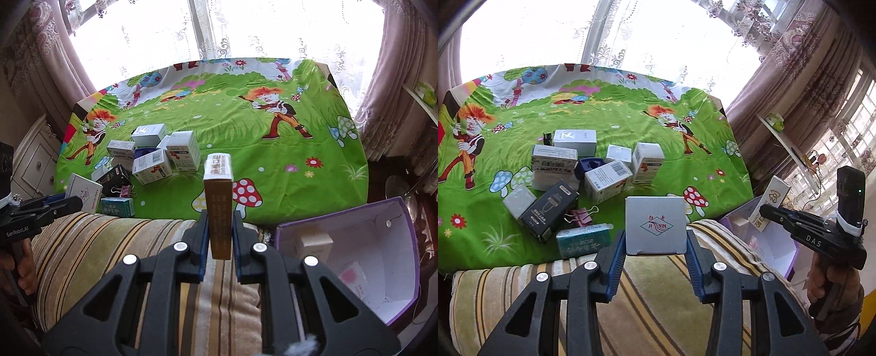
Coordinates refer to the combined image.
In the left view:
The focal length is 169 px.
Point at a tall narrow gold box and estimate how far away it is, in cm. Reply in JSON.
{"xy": [219, 203], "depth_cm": 9.0}
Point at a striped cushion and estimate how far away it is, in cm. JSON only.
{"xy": [109, 247], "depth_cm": 16.3}
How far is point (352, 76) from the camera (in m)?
0.59
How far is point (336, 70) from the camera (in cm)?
58.5
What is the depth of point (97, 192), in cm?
16.3
